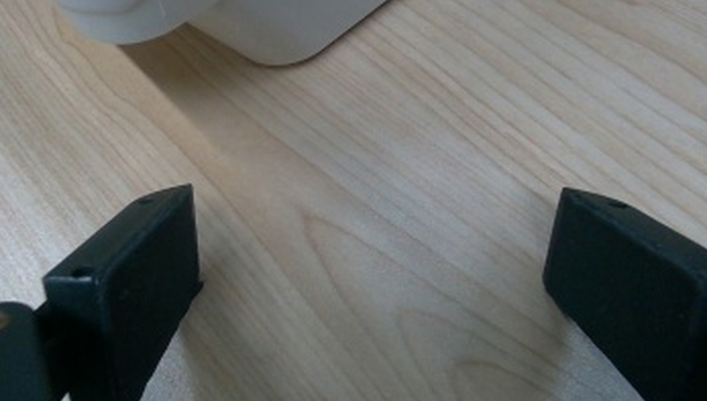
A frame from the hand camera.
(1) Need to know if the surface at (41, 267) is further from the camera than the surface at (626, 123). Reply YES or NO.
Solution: NO.
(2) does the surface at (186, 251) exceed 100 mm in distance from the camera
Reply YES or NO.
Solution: NO.
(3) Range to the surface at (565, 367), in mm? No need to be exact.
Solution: Roughly 96 mm.
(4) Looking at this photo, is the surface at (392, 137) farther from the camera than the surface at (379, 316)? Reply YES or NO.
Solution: YES.
